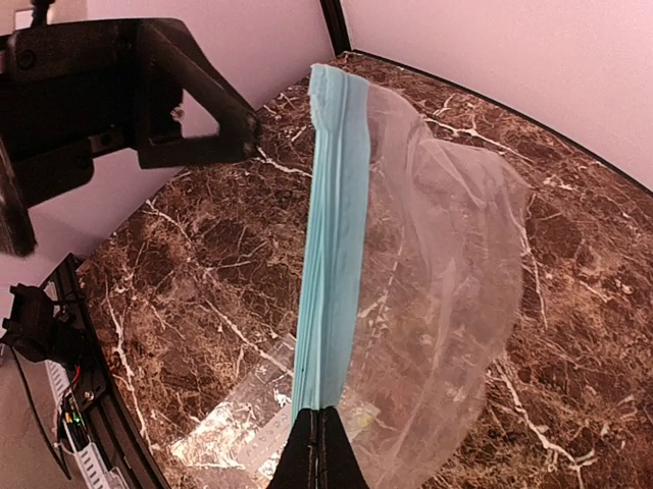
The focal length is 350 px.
Which lies at the greater depth: the surface at (152, 156) or the surface at (484, 191)?
the surface at (484, 191)
i need the depth for the surface at (252, 474)
0.306 meters
Now determine: the surface at (501, 333) or the surface at (504, 79), which is farther from the camera?
the surface at (504, 79)
depth from camera for the surface at (476, 86)
0.521 meters
Please report the distance between the lens and the surface at (517, 111).
0.488 meters
If you measured straight from the surface at (484, 191) to the surface at (501, 333) with a ruler, what would you get?
0.183 meters
